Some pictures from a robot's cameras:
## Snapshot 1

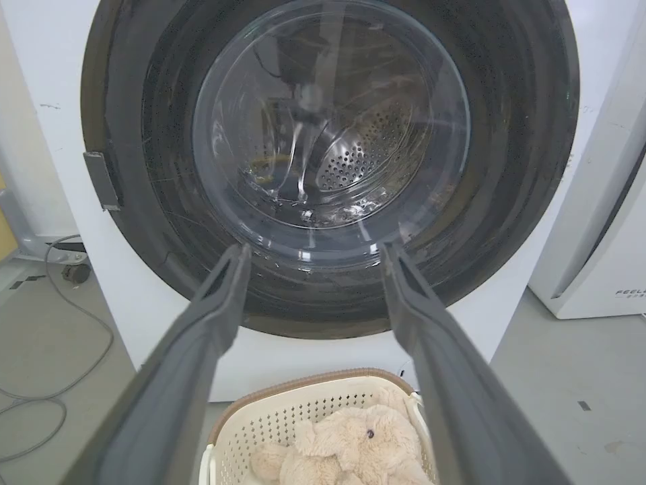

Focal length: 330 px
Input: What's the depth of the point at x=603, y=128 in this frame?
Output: 63.9 cm
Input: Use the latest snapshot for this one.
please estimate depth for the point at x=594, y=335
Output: 78.0 cm
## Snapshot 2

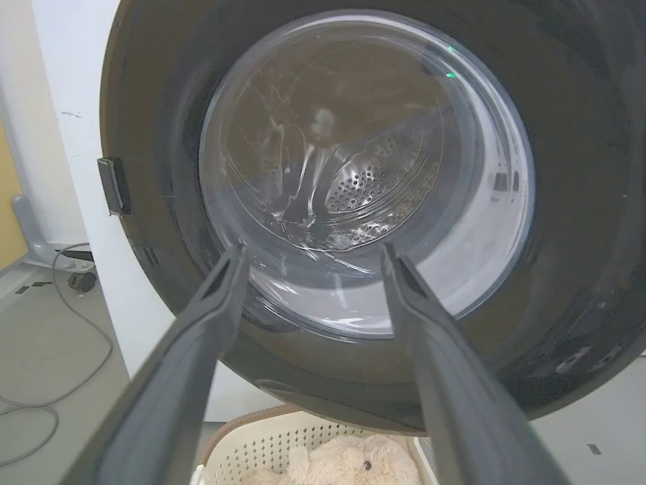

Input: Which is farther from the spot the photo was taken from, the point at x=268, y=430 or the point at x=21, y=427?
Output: The point at x=21, y=427
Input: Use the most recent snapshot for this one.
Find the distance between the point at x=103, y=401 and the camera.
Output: 63.1 cm
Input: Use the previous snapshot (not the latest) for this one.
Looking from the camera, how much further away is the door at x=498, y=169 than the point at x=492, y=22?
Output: 7.4 cm
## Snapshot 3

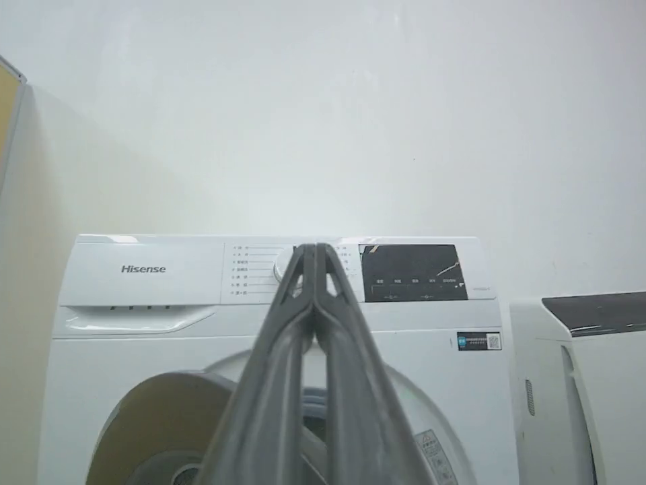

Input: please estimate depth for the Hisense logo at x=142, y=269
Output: 42.1 cm
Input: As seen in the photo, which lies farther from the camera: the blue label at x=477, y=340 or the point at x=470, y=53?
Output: The point at x=470, y=53
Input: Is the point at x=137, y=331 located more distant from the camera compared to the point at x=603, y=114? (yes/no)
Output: No
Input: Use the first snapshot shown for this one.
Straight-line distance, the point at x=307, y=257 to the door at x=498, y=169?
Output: 25.4 cm
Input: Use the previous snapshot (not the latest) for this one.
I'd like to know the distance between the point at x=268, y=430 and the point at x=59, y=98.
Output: 48.6 cm
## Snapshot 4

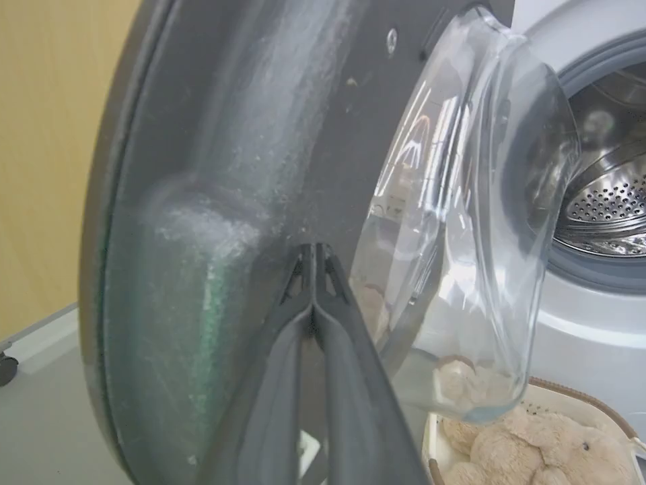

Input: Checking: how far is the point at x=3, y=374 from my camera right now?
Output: 65.1 cm
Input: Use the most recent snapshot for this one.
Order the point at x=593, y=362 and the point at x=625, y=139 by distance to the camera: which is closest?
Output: The point at x=625, y=139
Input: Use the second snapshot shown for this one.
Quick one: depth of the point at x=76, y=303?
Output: 86.8 cm
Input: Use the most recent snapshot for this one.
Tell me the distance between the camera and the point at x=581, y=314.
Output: 50.1 cm
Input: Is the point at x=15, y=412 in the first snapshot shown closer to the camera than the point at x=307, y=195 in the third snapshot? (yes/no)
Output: Yes
